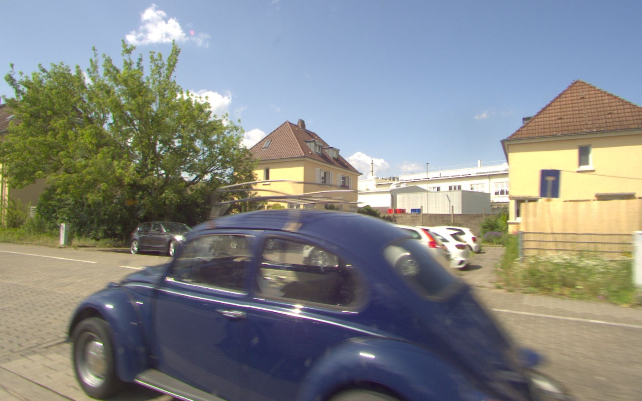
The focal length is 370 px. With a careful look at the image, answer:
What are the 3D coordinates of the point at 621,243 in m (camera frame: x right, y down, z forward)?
(7.04, 0.98, 8.90)

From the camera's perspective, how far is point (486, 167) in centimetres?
7702

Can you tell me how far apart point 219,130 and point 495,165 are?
70.9 meters

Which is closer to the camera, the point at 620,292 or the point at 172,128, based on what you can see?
the point at 620,292

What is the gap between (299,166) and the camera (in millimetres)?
30876

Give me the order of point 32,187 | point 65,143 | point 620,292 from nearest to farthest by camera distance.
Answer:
point 620,292 < point 65,143 < point 32,187

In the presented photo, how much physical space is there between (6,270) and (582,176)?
26178 mm

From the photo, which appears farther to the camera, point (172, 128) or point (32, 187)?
point (32, 187)

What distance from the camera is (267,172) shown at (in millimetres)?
36971

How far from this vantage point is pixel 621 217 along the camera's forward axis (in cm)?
897

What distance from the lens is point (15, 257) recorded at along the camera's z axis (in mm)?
11092

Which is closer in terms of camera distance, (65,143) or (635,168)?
(65,143)

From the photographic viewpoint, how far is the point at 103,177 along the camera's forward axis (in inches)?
615

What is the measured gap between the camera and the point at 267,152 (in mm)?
33213

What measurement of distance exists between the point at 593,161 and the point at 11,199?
35.1m

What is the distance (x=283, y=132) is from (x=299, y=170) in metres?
5.26

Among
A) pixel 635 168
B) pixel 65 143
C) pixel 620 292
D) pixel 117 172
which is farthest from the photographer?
pixel 635 168

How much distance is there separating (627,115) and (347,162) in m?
23.8

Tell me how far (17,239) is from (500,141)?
2663 centimetres

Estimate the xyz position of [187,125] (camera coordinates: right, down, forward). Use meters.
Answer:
(-6.16, -3.33, 16.94)

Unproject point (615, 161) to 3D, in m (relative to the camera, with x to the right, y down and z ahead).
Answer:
(16.24, -2.05, 20.99)

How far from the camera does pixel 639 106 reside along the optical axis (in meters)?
21.6

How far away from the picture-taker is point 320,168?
3311 cm
